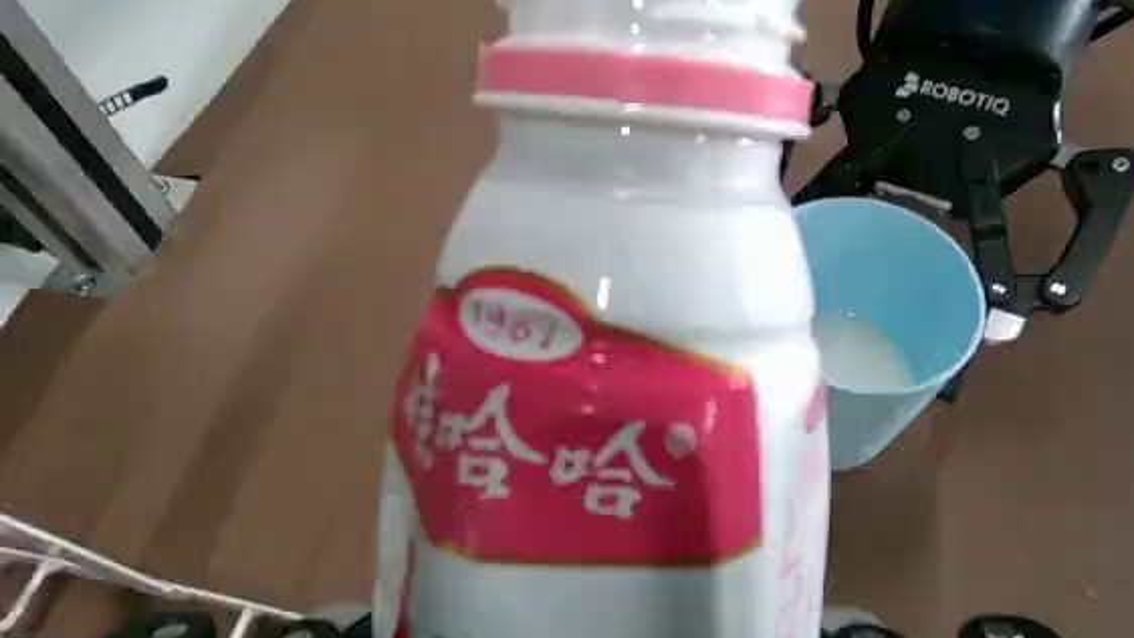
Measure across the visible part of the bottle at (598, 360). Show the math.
Physical size: about 4.6 cm
Opposite edges: (410, 348), (821, 375)
Size in pixels = sqrt((821 - 410)^2 + (375 - 348)^2) = 412 px
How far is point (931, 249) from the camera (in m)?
0.26
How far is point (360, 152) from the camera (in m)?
0.40
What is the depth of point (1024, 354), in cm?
32.8
